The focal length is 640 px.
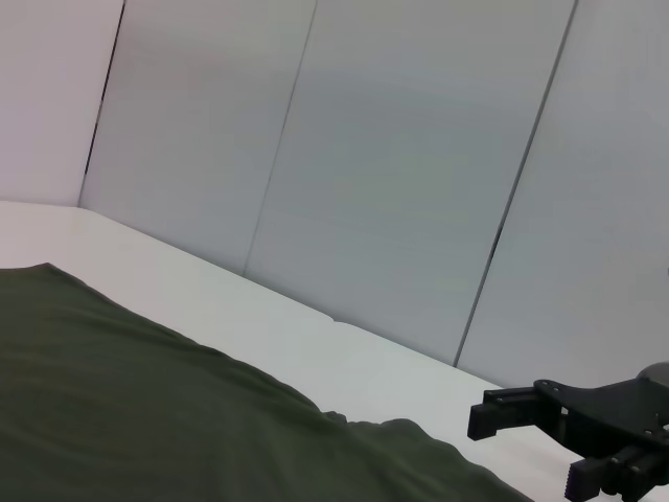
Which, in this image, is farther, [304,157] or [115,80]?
[115,80]

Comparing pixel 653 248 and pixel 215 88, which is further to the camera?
pixel 215 88

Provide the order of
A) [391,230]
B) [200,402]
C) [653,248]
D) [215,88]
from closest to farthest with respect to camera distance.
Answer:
[200,402], [653,248], [391,230], [215,88]

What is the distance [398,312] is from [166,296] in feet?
1.104

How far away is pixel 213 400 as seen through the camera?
555mm

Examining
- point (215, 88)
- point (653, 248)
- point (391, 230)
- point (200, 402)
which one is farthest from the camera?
point (215, 88)

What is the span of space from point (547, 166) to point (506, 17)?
21.0 centimetres

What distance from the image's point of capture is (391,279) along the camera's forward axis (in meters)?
0.949

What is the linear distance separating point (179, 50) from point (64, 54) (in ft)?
0.634

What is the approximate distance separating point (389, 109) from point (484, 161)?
0.165 m

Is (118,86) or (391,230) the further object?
(118,86)

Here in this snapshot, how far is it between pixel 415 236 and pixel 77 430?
589 mm

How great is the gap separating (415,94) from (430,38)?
0.080m

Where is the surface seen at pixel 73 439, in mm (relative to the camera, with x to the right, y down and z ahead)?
(-171, 125, 434)

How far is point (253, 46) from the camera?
3.449ft

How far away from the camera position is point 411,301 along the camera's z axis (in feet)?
3.068

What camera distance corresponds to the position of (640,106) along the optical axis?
31.18 inches

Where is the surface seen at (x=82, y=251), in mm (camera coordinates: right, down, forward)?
(-353, -6, 924)

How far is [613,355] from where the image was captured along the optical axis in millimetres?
810

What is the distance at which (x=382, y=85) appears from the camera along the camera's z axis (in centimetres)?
95.0

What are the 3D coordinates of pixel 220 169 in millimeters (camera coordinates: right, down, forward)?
(-183, -146, 1089)

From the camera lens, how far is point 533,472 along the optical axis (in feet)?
1.995

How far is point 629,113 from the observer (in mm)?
797
